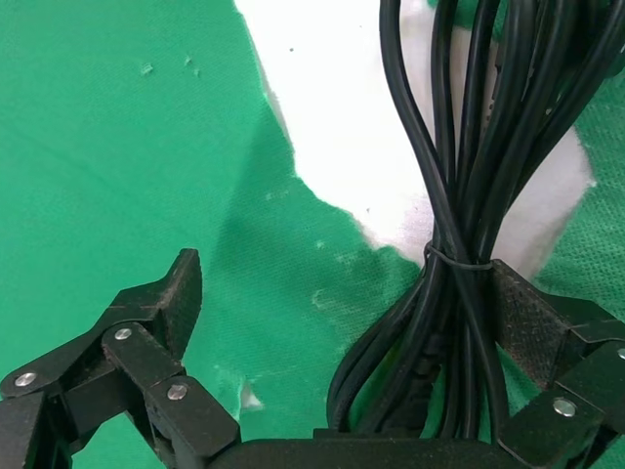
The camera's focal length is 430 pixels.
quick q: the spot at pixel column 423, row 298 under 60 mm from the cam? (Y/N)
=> N
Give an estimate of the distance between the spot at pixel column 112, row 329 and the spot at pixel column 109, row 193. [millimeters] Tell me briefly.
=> Close to 131 mm.
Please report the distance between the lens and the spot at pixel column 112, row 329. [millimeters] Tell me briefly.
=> 107 mm from the camera.
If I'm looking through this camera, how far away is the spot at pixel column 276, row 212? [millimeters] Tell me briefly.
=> The depth is 184 mm.
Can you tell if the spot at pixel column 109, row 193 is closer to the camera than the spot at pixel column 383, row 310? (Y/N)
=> N
